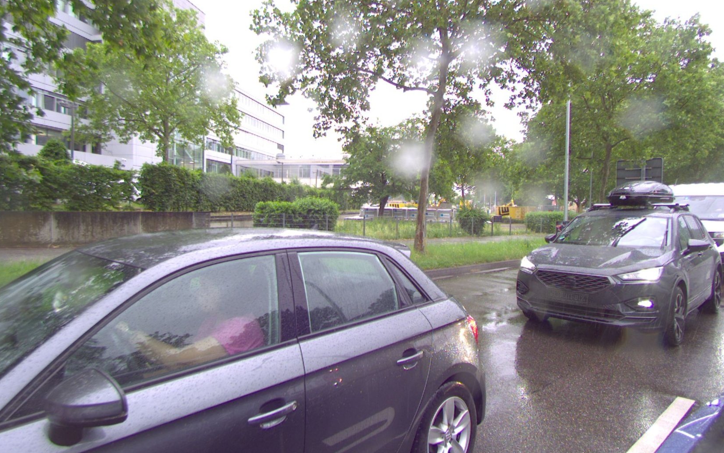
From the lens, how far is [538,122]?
24060mm

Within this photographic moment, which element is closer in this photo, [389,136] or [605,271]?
[605,271]

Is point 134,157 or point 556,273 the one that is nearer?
point 556,273

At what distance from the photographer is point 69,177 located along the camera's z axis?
1490 cm

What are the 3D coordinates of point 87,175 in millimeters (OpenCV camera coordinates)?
(-9923, -1780, 15218)

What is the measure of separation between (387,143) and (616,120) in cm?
1479

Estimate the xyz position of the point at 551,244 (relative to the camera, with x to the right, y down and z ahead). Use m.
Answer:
(2.76, 0.25, 6.58)

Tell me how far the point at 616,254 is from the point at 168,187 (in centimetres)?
1622

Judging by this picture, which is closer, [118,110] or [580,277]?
[580,277]

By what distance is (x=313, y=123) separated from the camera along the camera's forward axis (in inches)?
552

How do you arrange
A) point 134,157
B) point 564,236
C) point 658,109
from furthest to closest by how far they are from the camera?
point 134,157 → point 658,109 → point 564,236

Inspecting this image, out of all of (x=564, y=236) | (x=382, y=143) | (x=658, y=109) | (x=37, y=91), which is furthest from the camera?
(x=382, y=143)

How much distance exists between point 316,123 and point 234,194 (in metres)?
10.7

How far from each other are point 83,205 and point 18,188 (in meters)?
1.98

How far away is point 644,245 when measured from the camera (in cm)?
582

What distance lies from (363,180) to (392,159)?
5.96 metres

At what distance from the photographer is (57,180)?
14794mm

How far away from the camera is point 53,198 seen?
17.4m

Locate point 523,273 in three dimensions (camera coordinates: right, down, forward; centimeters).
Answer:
(218, 61, 607)

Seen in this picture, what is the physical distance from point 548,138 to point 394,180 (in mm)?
11474

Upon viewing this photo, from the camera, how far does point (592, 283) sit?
216 inches

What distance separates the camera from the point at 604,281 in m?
5.45

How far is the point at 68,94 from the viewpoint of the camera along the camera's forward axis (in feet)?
28.0
